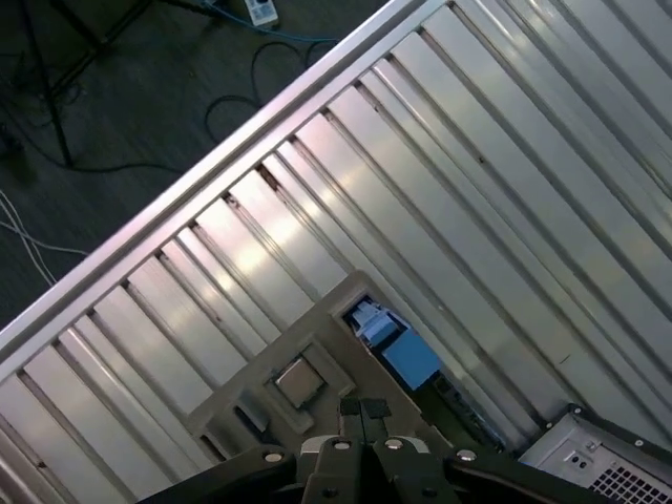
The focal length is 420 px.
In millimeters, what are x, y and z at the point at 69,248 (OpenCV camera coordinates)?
(-757, -24, 1185)

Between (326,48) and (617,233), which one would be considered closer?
(617,233)

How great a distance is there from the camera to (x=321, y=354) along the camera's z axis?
1.181ft

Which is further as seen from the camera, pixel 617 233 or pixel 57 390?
pixel 617 233

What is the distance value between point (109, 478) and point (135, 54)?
3.981 feet

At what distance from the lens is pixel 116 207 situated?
1190mm

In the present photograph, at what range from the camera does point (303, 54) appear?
1233 mm

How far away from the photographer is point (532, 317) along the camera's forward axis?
384 millimetres

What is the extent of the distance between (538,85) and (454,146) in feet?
0.334

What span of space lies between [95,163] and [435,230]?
1150 millimetres

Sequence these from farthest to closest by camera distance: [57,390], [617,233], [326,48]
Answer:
[326,48] > [617,233] > [57,390]

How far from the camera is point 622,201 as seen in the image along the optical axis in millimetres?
395

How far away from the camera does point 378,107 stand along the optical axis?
39.2cm

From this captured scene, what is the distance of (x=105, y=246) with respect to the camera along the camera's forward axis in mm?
372

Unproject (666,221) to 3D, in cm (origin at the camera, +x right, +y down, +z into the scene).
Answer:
(31.7, -3.4, 39.2)

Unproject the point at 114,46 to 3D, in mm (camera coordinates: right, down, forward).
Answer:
(-639, -614, 1203)

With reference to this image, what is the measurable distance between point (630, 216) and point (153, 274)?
17.63 inches

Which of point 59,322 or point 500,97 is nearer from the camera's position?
point 59,322

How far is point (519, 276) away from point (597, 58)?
0.226 meters

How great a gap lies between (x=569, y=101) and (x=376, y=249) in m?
0.234

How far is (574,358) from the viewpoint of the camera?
38.4 cm

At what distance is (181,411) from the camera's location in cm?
37.0

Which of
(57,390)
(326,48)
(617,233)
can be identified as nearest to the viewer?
(57,390)
